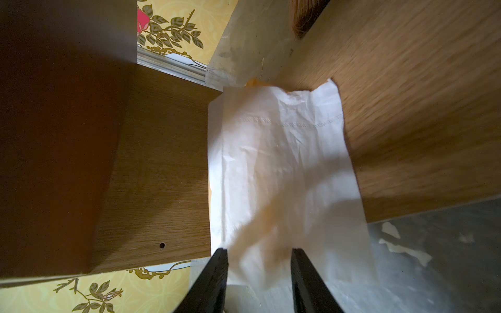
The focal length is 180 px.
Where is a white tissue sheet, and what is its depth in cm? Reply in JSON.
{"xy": [286, 201], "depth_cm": 10.5}
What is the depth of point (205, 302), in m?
0.06
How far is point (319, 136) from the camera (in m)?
0.12
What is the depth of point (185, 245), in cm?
20.8
